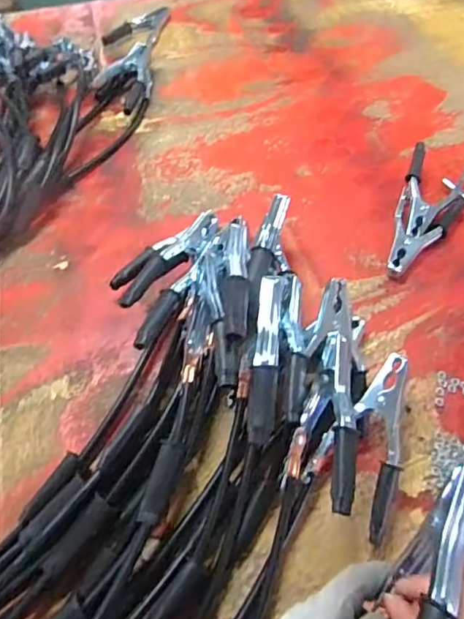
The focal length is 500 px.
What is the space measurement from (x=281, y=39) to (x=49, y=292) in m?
0.62

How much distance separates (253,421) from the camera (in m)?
0.43

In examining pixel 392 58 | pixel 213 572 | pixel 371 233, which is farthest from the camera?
pixel 392 58

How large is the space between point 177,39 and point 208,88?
166 mm

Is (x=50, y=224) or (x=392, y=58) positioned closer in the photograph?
(x=50, y=224)

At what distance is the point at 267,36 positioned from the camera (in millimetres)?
865

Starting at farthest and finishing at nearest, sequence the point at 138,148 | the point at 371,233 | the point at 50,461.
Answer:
the point at 138,148, the point at 371,233, the point at 50,461

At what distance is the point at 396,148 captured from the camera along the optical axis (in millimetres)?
690

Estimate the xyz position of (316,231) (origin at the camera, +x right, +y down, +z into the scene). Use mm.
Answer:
(111, -107, 631)

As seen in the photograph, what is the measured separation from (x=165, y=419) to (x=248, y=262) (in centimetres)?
16.2

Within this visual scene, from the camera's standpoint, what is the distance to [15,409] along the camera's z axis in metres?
0.55

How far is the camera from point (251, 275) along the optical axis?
48.9cm

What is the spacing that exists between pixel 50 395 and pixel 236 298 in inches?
8.89

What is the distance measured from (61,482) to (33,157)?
16.69 inches

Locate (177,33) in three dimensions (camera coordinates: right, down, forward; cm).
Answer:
(-10.3, -52.9, 87.7)

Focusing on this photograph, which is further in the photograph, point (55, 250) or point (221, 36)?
point (221, 36)

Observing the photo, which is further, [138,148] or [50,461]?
[138,148]

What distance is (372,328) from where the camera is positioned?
1.830 ft

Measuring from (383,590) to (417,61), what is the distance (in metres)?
0.80

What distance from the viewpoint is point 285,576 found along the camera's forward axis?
463 millimetres

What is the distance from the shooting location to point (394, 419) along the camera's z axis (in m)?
0.45

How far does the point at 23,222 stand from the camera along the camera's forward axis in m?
0.65

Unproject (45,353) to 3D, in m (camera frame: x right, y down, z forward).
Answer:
(-0.194, 0.035, 0.584)
